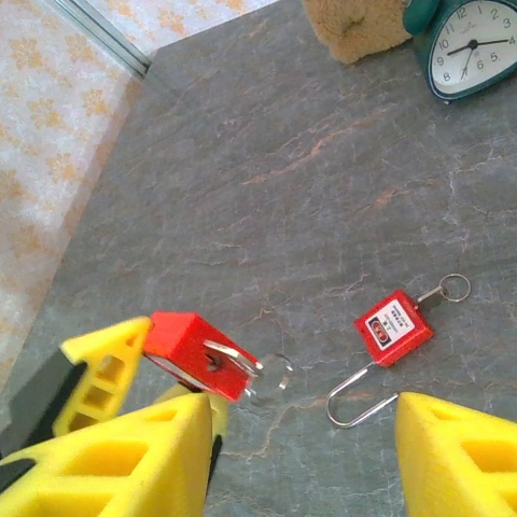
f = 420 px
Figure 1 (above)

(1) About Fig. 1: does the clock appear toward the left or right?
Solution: right
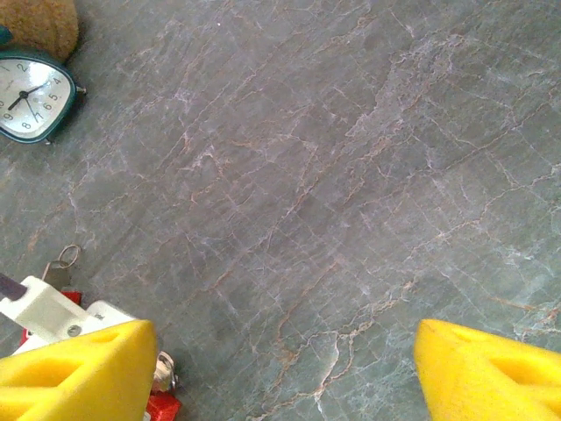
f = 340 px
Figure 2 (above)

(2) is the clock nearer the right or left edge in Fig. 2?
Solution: left
